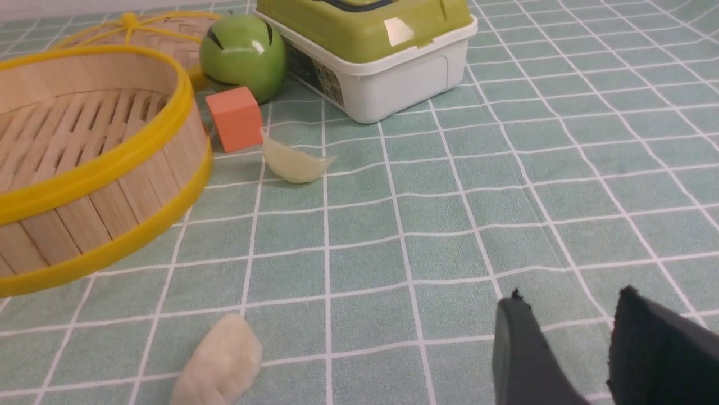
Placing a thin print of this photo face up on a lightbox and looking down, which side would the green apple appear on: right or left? Left.
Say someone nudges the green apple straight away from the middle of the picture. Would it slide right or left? Left.
